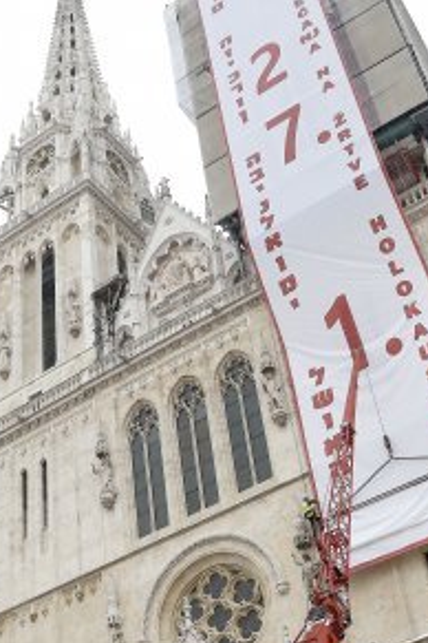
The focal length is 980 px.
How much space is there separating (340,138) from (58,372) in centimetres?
1075

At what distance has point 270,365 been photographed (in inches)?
947

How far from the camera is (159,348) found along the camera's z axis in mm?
26866

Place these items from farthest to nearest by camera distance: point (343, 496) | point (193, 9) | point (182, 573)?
point (193, 9) → point (182, 573) → point (343, 496)

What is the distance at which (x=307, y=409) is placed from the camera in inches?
869

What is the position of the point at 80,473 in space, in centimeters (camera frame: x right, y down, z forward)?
(-361, 411, 2638)

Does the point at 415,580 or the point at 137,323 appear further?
the point at 137,323

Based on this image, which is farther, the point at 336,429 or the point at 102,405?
the point at 102,405

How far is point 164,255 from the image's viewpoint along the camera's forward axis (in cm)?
3013

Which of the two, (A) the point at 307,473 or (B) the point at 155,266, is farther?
(B) the point at 155,266

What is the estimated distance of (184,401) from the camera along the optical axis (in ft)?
85.1

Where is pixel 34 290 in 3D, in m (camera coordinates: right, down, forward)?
(-5.99, -0.98, 33.48)

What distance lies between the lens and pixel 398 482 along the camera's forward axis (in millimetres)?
19937

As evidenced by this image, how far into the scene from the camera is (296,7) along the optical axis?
3085 cm

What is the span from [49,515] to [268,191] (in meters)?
10.5

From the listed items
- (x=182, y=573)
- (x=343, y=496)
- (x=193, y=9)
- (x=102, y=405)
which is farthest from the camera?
(x=193, y=9)

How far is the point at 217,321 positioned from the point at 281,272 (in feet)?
8.25

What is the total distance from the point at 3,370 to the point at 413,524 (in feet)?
53.8

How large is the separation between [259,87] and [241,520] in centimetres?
1343

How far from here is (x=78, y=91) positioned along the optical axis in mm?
41118

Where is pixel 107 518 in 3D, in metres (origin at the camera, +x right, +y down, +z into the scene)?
(-2.76, 5.03, 24.87)

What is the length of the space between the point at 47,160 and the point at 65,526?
683 inches

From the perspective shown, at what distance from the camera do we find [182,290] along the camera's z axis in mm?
28603
